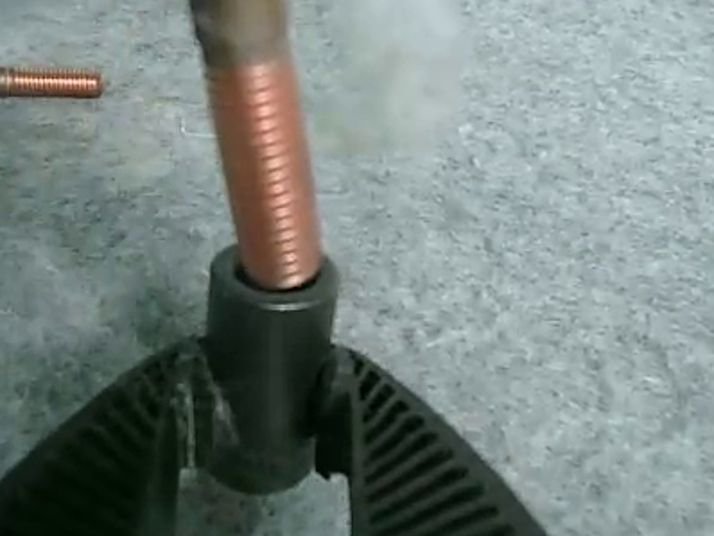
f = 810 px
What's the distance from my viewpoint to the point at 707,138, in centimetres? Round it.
29
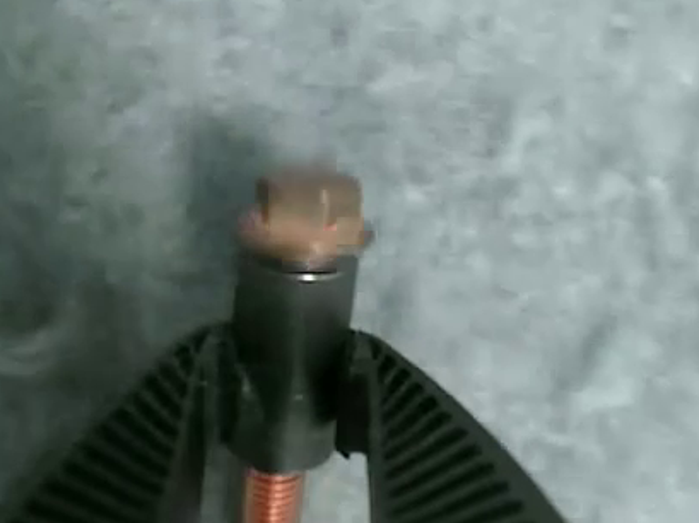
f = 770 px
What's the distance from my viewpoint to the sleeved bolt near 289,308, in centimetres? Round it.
11
